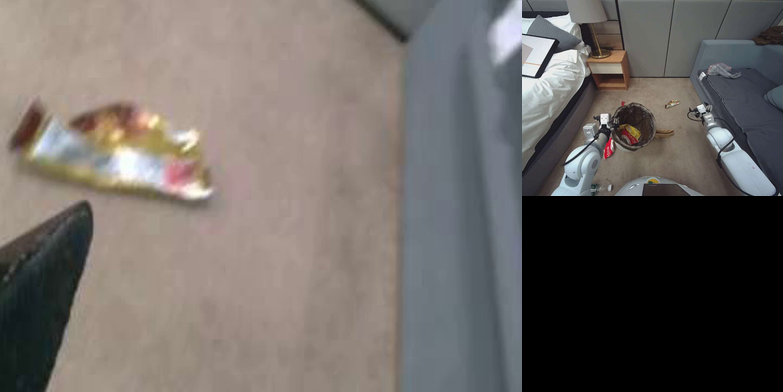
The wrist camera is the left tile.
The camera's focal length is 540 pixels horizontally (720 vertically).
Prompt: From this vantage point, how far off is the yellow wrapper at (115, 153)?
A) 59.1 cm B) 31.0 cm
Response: A) 59.1 cm

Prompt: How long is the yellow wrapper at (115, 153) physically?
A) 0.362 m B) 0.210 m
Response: B) 0.210 m

